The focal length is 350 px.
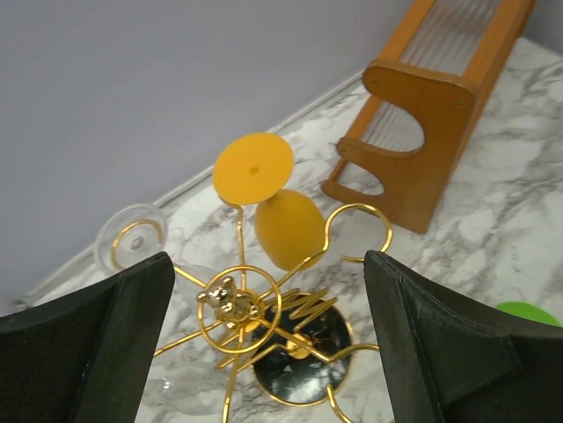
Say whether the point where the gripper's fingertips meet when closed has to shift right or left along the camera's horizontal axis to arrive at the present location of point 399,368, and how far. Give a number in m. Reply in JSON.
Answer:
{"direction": "right", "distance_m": 0.043}

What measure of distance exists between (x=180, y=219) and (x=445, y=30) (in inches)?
20.62

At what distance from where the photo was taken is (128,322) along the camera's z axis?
10.6 centimetres

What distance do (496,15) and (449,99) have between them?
118 mm

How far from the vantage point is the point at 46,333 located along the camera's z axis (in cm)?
6.9

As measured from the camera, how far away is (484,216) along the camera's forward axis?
552 mm

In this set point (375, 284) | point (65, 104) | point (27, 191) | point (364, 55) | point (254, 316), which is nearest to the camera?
point (375, 284)

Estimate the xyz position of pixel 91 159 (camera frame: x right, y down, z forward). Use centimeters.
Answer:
(-31.7, -9.4, 56.2)

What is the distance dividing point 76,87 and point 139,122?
10.6 cm

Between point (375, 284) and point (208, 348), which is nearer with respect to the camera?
point (375, 284)

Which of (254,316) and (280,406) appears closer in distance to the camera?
(254,316)

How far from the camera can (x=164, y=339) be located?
565 millimetres

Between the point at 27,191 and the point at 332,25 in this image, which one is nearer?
the point at 27,191

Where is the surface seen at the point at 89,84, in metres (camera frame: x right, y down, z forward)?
(-0.274, -0.185, 0.479)

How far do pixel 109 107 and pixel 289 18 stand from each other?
0.330 meters

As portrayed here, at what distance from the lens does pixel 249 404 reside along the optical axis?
1.627ft

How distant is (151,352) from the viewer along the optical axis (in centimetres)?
12.3

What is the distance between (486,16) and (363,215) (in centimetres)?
32.3

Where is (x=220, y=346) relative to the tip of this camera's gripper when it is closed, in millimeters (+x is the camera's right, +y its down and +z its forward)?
(-40, 76, 101)

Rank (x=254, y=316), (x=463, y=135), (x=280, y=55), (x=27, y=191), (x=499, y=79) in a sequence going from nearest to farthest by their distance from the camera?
1. (x=254, y=316)
2. (x=463, y=135)
3. (x=27, y=191)
4. (x=280, y=55)
5. (x=499, y=79)

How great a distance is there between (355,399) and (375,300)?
16.10 inches

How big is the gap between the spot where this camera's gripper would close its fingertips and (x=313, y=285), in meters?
0.421

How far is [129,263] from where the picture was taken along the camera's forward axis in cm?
29.2

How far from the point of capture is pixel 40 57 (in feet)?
1.397

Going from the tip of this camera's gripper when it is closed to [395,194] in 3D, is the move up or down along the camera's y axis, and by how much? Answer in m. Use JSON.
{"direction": "up", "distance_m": 0.050}

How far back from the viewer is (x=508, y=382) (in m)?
0.056

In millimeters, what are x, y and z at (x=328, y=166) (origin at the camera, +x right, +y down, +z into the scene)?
(83, -93, 655)
